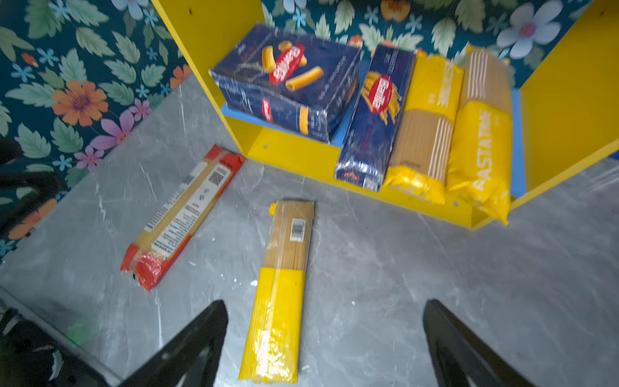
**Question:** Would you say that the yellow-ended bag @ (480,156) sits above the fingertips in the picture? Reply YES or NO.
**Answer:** YES.

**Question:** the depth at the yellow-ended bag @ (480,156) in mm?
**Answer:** 267 mm or so.

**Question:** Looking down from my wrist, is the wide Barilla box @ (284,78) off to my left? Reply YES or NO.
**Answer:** YES

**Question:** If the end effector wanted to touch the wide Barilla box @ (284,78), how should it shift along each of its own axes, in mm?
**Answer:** It's 53 mm left, 77 mm up and 290 mm forward.

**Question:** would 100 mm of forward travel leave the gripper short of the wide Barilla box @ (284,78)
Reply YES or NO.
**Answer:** YES

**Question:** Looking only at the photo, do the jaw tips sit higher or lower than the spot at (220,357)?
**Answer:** In the photo, the jaw tips appear higher than the spot at (220,357).

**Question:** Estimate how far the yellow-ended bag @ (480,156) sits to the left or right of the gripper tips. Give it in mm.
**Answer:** 195 mm right, approximately.

